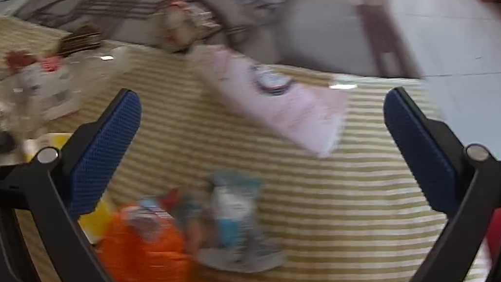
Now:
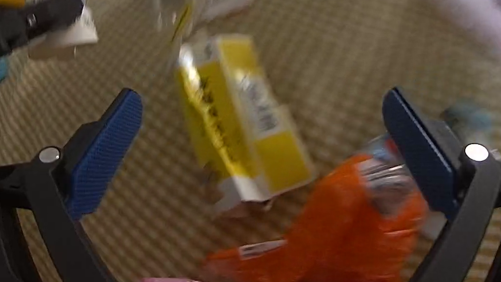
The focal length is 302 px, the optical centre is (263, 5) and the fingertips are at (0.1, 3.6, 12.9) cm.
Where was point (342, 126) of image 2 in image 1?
[143, 194]
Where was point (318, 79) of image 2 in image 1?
[126, 162]
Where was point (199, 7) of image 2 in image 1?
[39, 111]
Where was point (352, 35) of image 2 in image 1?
[152, 126]
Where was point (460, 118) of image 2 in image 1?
[219, 183]
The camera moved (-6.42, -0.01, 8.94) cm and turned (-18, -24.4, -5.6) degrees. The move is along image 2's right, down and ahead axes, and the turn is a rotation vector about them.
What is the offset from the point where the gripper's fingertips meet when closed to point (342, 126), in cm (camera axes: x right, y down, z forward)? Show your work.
Same point in image 1: (143, 194)
Lens distortion: too large to triangulate
Depth by eye: about 18.7 cm
Right of the camera: about 5.3 cm
Down from the camera: about 8.1 cm
Offset = (right, down, depth) - fingertips = (5.3, 8.1, 18.7) - (0.1, 3.6, 12.9) = (5.2, 4.5, 5.8) cm
Would the fingertips close on that exact spot? no
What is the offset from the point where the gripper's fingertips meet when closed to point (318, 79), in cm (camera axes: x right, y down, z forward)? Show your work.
Same point in image 1: (126, 162)
Lens distortion: too large to triangulate
Depth by eye: about 21.5 cm
Right of the camera: about 4.1 cm
Down from the camera: about 5.4 cm
Offset = (right, down, depth) - fingertips = (4.1, 5.4, 21.5) - (0.1, 3.6, 12.9) = (4.0, 1.8, 8.6) cm
Would the fingertips close on that exact spot? no
